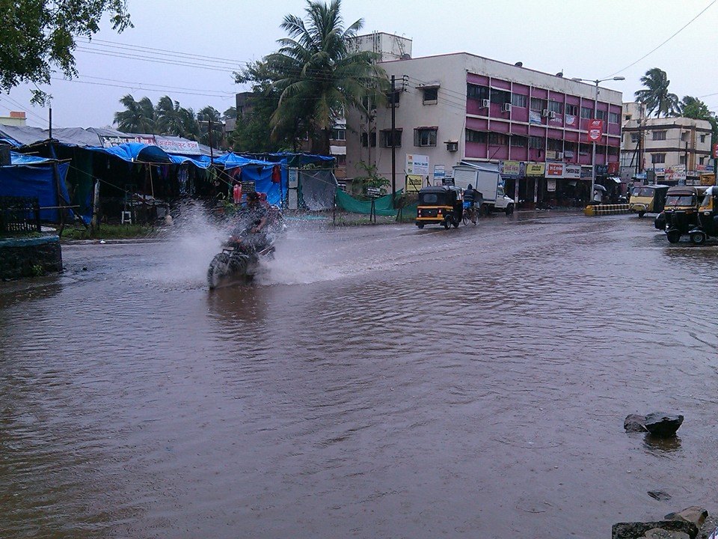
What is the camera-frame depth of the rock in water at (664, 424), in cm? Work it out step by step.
Edge pixels: (644, 418), (682, 423)
Physical size across the line of sight ≈ 30.5 cm
Size in the image = √((682 − 644)² + (423 − 418)²) = 38 px
Focal length ≈ 680 px
Distance from the camera = focal length × physical size / size in the image = 680 × 30.5 / 38 = 545.8 cm
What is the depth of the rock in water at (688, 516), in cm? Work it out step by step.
Edge pixels: (666, 515), (703, 524)
Physical size across the line of sight ≈ 22.3 cm
Size in the image = √((703 − 666)² + (524 − 515)²) = 38 px
Distance from the camera = focal length × physical size / size in the image = 680 × 22.3 / 38 = 399.1 cm
